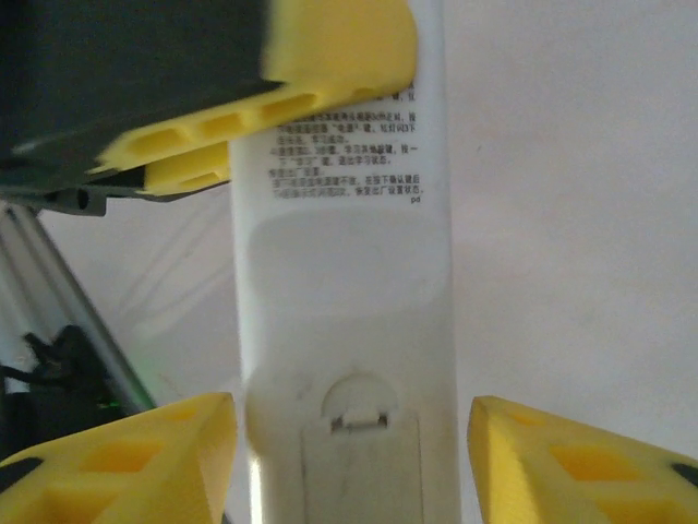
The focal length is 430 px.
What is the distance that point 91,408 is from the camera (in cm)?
31.1

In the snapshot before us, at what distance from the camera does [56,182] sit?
0.222 feet

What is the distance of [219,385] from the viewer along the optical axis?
300mm

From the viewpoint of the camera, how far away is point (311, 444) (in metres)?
0.08

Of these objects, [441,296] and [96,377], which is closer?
[441,296]

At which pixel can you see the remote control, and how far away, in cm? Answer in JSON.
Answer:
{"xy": [344, 272], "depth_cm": 8.1}

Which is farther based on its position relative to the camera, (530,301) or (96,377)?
(96,377)

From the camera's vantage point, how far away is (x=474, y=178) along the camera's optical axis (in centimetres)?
26.3

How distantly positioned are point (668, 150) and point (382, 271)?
0.22 meters

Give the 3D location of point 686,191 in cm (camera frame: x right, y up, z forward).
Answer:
(17.2, 3.6, 21.4)

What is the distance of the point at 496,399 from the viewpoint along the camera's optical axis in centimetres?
8.8

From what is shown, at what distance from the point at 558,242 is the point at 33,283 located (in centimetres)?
47.0

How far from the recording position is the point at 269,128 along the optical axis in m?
0.08

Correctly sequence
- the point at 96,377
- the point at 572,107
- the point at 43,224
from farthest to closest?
the point at 43,224 > the point at 96,377 > the point at 572,107

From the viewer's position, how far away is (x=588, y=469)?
7.1 cm

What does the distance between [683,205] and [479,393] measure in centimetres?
14.0

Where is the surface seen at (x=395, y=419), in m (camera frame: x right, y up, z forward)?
(0.010, -0.031, 0.084)

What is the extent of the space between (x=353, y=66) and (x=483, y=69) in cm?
25.1
